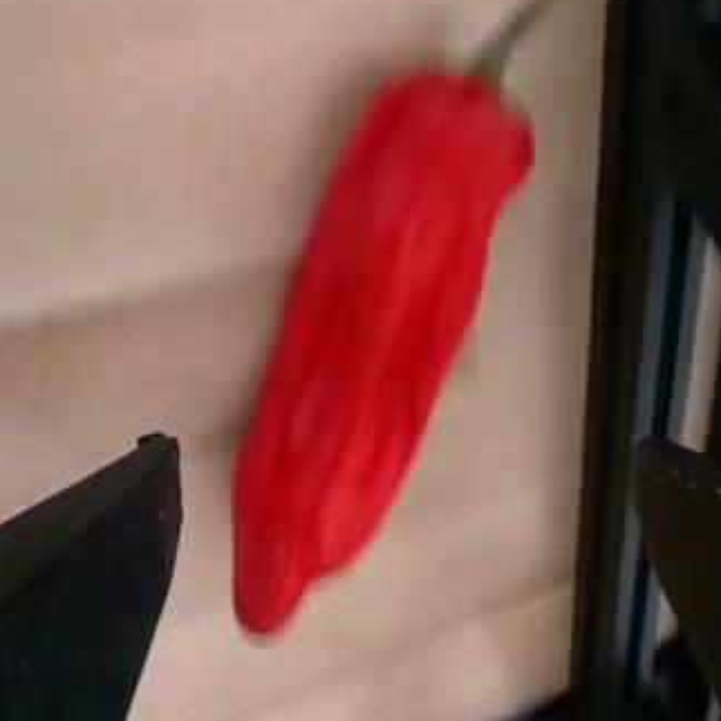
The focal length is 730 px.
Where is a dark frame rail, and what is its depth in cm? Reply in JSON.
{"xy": [668, 303], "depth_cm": 19.2}
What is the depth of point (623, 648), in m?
0.253
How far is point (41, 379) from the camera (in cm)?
14.9
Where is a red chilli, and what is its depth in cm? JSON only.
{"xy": [379, 336], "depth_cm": 14.4}
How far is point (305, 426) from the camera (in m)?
0.150
